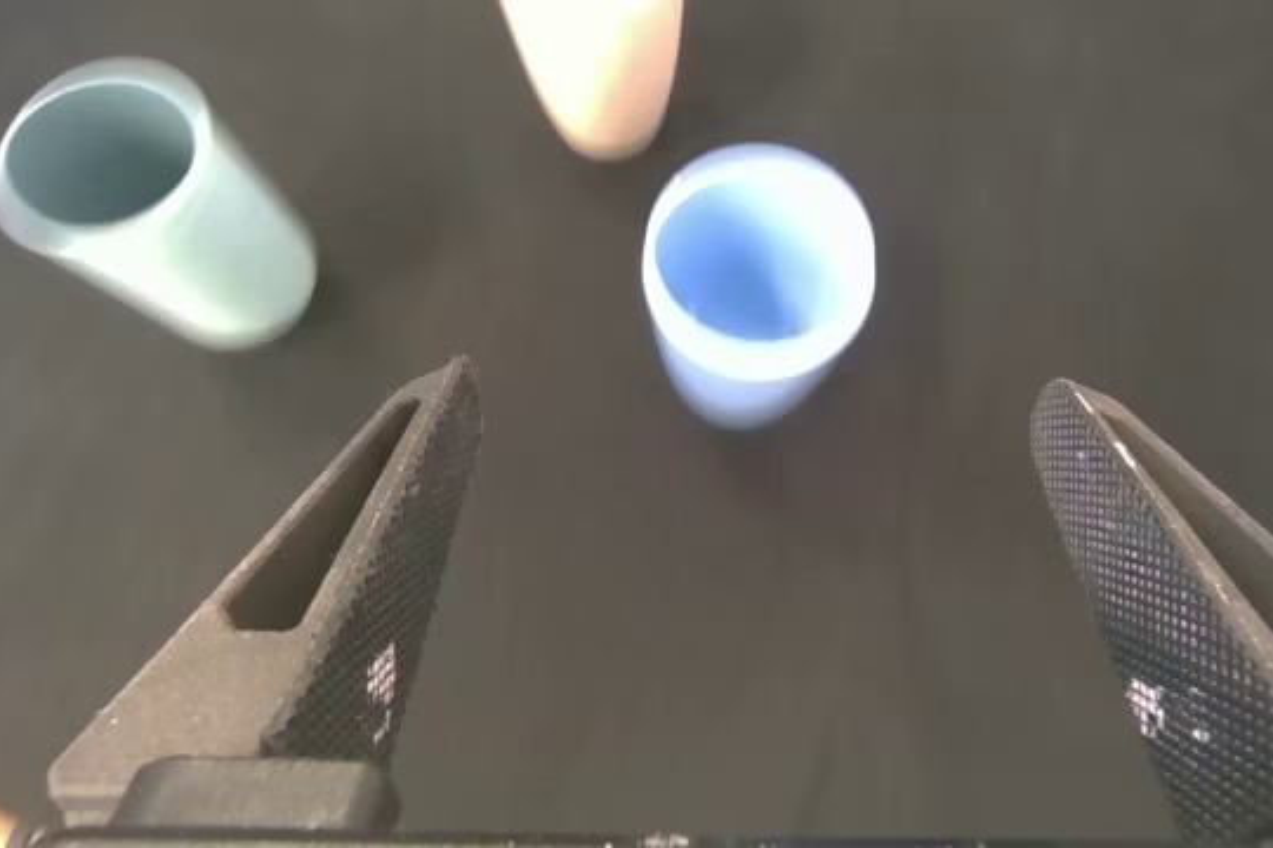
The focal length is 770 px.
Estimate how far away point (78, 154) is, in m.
0.291
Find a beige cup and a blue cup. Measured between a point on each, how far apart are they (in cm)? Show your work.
Beige cup: pixel (590, 67), depth ≈ 31.5 cm
Blue cup: pixel (757, 279), depth ≈ 32.9 cm
Difference across the image ≈ 11.0 cm
Depth difference = 32.9 - 31.5 = 1.4 cm
Distance = √(difference across the image² + depth difference²) = √(11.0² + 1.4²) = 11.1 cm
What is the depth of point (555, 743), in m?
0.312
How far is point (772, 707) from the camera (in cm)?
31.7
